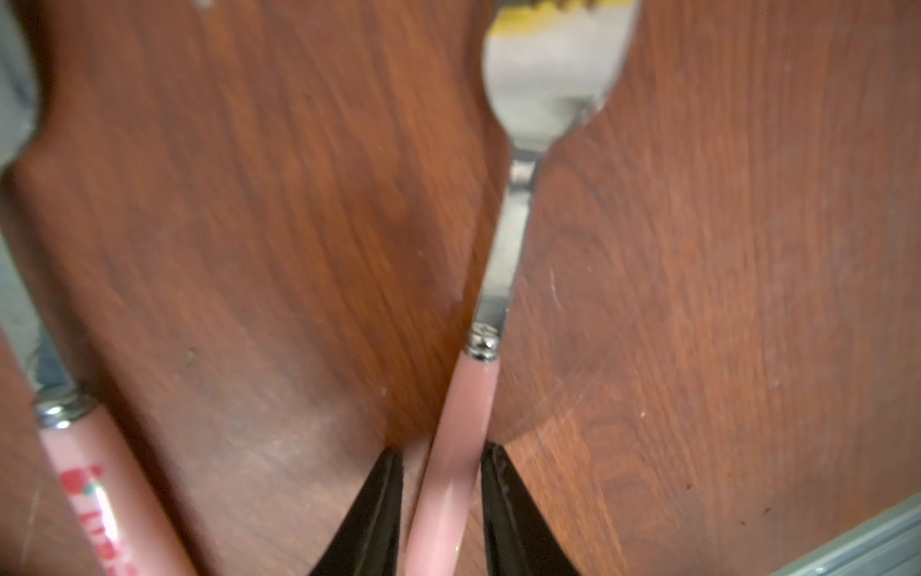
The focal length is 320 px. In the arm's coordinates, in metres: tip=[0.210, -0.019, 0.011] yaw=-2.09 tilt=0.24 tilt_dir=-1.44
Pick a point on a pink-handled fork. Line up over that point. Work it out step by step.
Pink-handled fork: at (502, 259)
Going straight down, the gripper lands at: (447, 467)
Offset right in the picture ≈ 0.014 m
Offset up in the picture ≈ 0.059 m
Picture right, in the arm's axes = (cos(yaw), sin(yaw)) = (cos(-2.09), sin(-2.09)) = (-0.496, -0.868)
Picture up, in the arm's axes = (-sin(yaw), cos(yaw)) = (0.868, -0.496)
Move = offset right · picture right + offset up · picture up = 0.014 · (-0.496, -0.868) + 0.059 · (0.868, -0.496) = (0.044, -0.041) m
Goal = tip + move = (0.210, -0.019) + (0.044, -0.041) = (0.254, -0.060) m
Distance to move = √(0.044² + (-0.041)²) = 0.060 m
Lined up before moving (within 0.02 m)? 0.060 ≥ 0.02, so no
